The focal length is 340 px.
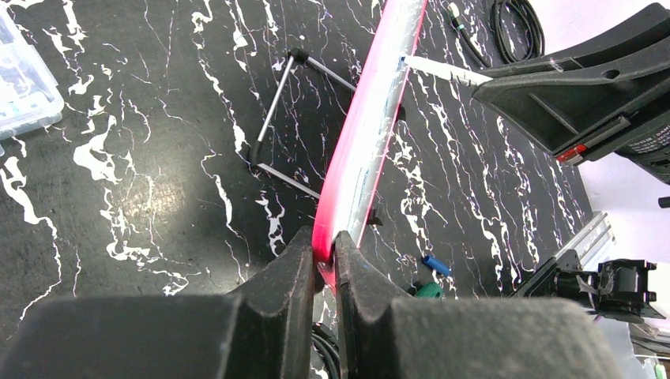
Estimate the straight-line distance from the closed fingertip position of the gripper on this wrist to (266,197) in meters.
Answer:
0.212

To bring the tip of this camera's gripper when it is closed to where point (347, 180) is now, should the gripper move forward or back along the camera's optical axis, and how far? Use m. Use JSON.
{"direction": "back", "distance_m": 0.036}

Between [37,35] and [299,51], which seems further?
[299,51]

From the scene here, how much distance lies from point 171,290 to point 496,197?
501 mm

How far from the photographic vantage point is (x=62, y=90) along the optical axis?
0.896 ft

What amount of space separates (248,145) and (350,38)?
21.4 cm

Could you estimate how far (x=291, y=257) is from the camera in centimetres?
10.3

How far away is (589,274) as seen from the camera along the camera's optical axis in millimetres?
570

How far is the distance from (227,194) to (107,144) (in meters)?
0.108

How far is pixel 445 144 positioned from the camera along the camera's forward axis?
51.5cm

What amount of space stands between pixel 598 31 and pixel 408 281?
663mm

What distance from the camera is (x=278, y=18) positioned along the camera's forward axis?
0.393 metres

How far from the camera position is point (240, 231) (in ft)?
1.092

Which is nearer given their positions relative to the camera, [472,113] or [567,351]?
[567,351]

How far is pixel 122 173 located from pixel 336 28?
30.8 centimetres

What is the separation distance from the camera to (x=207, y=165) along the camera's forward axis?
0.326 meters

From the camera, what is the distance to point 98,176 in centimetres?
27.7

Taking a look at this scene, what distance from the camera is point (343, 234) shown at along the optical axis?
12.6 cm

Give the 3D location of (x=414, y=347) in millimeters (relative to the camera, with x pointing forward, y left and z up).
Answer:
(31, -8, -14)

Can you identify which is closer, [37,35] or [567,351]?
[567,351]

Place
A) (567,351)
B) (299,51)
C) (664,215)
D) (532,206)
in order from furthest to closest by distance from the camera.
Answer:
(664,215) → (532,206) → (299,51) → (567,351)

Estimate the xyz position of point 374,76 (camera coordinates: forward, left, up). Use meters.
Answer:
(0.124, -0.017, 0.042)

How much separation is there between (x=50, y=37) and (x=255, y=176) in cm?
20.2

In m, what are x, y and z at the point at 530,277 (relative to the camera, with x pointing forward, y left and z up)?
(0.579, -0.345, -0.145)

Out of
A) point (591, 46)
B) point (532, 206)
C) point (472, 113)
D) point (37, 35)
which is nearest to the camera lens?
point (591, 46)

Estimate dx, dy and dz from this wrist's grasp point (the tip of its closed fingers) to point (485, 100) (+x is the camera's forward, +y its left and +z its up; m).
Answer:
(0.099, -0.117, 0.085)

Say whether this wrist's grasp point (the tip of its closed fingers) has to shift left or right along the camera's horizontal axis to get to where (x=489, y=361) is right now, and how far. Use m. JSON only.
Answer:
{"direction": "right", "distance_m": 0.017}
